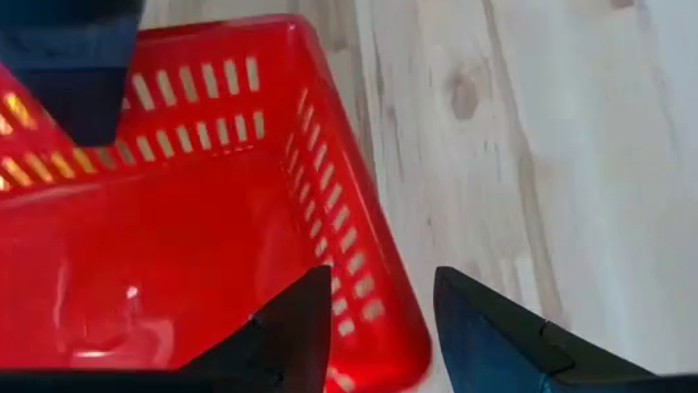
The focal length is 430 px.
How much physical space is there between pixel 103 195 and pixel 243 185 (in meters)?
0.08

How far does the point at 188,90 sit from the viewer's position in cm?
19.5

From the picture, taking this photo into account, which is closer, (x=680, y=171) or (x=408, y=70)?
(x=680, y=171)

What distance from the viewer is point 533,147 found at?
267 millimetres

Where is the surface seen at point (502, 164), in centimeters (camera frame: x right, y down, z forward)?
(9.7, -2.0, 27.0)

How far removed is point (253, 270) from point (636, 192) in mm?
222

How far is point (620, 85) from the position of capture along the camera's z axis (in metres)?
0.26

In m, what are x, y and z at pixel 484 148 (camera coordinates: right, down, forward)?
(0.087, -0.031, 0.276)

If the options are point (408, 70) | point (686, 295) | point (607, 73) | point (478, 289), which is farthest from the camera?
point (408, 70)

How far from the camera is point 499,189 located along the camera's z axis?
0.27m

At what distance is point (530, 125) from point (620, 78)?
0.06 m

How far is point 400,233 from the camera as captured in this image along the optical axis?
0.918ft

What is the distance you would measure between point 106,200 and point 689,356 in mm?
326

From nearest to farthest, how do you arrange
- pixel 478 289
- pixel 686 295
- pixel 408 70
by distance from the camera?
pixel 478 289 < pixel 686 295 < pixel 408 70

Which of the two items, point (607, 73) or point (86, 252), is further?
point (607, 73)

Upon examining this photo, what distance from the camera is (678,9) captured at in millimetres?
261

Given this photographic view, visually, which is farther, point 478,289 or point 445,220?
point 445,220

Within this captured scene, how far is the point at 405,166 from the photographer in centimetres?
28.8

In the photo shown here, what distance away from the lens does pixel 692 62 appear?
25.2 centimetres

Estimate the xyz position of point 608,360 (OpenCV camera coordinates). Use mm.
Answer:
(38, 24, 61)

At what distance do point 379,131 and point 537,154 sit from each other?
4.06 inches

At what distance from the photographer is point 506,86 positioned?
28.1 centimetres

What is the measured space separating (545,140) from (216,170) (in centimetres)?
19.9
